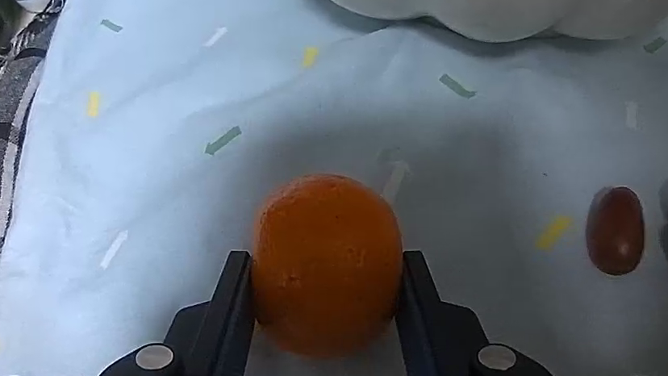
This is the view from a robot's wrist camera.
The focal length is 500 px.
Q1. Answer farther or closer: relative to the camera, which way must the small orange at (327, 240) move to reach the blue cloth at (202, 80)?
A1. farther

Q2. is the small orange at (327, 240) down or up from the blue cloth at (202, 80) in the photo? one word answer
A2. down

Q3. Horizontally in the photo, is the path from the blue cloth at (202, 80) to the small orange at (327, 240) to the right or to the left?
A3. right

Q4. Assess: is the small orange at (327, 240) too wide for a finger spread of 70 mm?
A4. no

